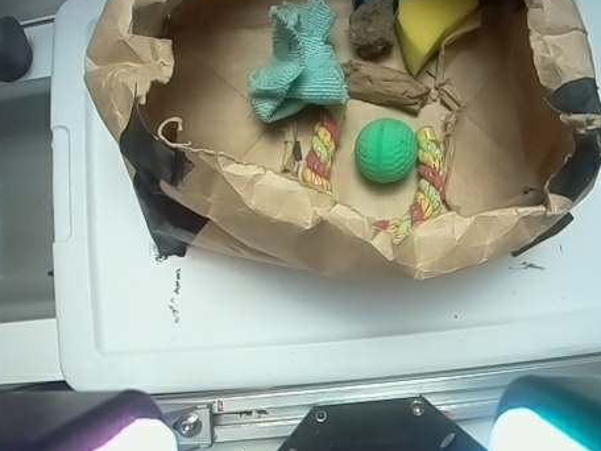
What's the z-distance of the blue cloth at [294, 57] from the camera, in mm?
Depth: 268 millimeters.
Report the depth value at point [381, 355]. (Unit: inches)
That's 10.7 inches.
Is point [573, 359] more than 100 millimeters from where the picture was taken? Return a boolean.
true
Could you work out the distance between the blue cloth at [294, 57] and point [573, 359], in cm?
Approximately 26.2 centimeters.
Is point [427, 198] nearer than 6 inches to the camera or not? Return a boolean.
false
